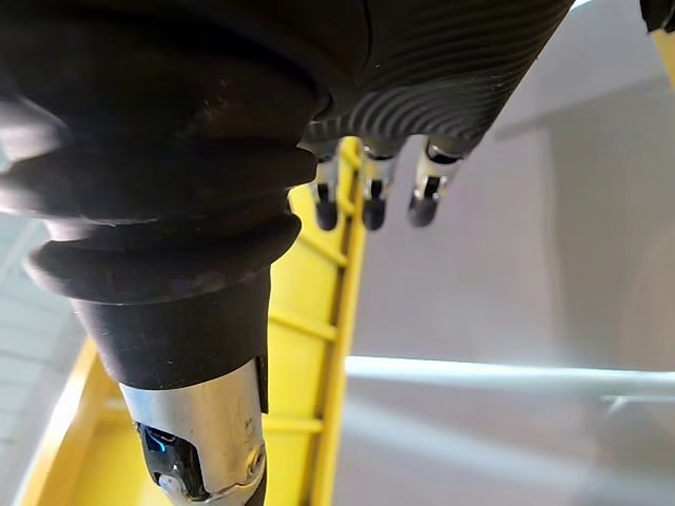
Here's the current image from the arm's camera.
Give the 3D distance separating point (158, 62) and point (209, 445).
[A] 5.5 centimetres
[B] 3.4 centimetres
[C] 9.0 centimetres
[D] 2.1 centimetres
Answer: C
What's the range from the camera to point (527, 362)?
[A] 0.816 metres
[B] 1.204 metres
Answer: A
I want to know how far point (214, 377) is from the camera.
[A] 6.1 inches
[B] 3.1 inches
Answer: B
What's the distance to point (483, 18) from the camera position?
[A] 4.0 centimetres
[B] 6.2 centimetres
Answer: B
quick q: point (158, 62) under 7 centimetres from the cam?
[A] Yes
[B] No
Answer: A
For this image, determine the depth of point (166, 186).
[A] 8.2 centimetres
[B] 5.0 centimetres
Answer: B
